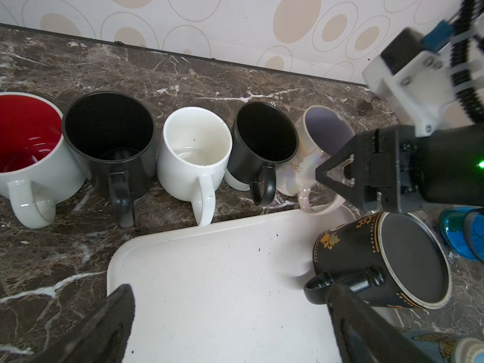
Would panning the wrist camera slightly right bring the purple-lined mug at (325,131) nearer the image centre? yes
If the gripper swept sideways toward the small black mug at (264,134), which of its sides, left or right, would the gripper reach first, as seen from the camera? left
